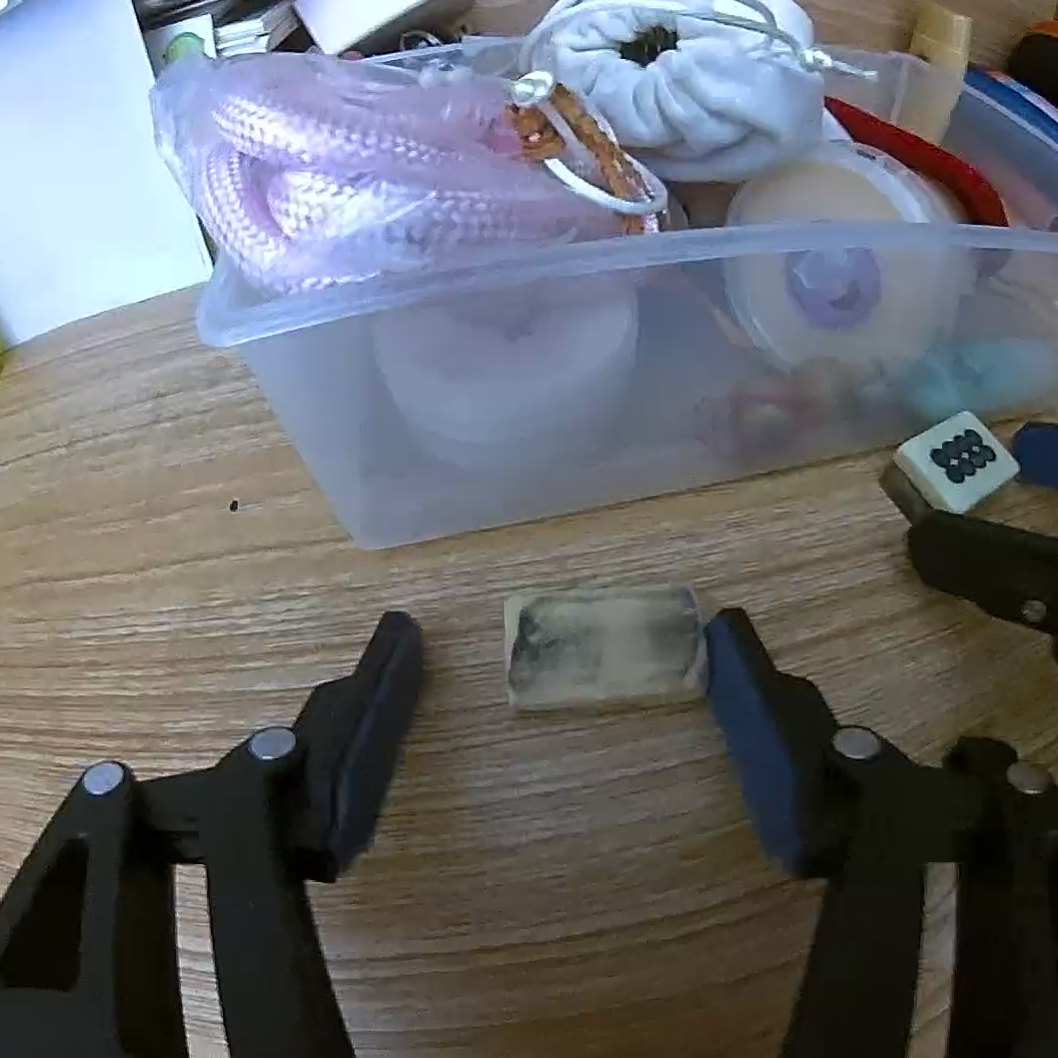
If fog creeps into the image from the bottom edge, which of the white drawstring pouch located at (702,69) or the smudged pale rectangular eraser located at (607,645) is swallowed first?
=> the smudged pale rectangular eraser
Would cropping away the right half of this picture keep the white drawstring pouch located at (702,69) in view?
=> no
